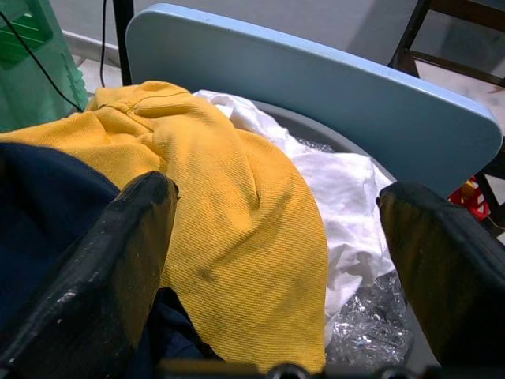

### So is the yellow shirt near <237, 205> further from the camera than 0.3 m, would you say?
No.

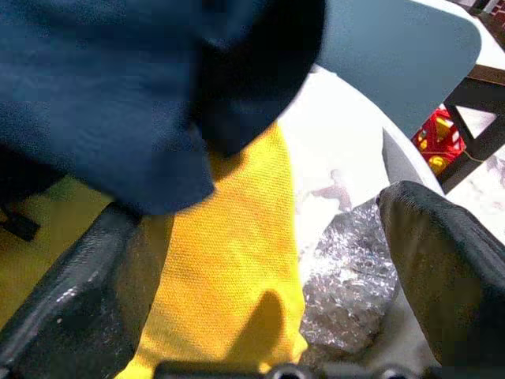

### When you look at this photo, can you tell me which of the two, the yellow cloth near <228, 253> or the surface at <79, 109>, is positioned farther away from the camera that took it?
yellow cloth near <228, 253>

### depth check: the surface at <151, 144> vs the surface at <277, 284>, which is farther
surface at <277, 284>

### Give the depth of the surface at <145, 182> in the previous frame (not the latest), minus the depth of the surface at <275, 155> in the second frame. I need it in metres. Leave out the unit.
-0.035

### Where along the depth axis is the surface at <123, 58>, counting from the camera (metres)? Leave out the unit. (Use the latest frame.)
0.068

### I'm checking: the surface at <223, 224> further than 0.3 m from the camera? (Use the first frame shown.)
No.

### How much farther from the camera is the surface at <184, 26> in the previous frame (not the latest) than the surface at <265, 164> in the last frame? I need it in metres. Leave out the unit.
0.133

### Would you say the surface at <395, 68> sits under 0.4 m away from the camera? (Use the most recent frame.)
Yes.

